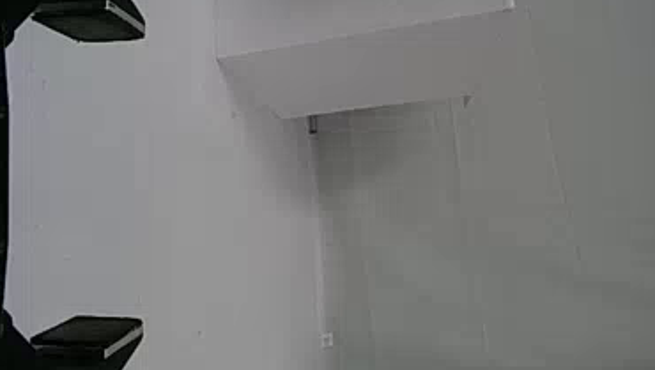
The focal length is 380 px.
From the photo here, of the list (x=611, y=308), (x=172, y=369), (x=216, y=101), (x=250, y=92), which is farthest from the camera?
(x=611, y=308)

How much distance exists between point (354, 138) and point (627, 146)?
666 millimetres

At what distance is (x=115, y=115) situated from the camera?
13.09 inches

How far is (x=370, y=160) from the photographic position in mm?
1018

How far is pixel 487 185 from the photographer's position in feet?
3.14

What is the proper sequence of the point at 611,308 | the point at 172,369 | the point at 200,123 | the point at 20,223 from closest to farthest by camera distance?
the point at 20,223 → the point at 172,369 → the point at 200,123 → the point at 611,308

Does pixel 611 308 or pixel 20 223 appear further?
pixel 611 308

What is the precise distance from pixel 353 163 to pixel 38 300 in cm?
83.1

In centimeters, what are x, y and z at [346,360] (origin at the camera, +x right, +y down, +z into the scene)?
(4.6, 43.7, 95.7)

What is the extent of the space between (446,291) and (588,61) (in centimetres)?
69.2

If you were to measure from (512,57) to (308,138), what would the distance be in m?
0.58

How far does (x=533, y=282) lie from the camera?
2.968 feet

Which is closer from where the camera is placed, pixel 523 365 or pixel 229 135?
pixel 229 135

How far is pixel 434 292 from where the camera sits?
94.1 cm

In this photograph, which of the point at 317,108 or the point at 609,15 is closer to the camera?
the point at 317,108

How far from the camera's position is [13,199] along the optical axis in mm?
237

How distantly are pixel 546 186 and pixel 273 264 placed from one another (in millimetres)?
695

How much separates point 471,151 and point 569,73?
322 millimetres

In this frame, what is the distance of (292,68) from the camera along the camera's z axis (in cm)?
57.0

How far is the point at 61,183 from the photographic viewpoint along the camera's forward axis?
27.1cm

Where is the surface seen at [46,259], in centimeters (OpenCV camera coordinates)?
(-18.9, 5.0, 25.6)

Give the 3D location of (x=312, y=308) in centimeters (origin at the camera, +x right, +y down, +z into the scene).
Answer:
(-3.5, 28.6, 88.8)

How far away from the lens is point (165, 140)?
0.40 meters
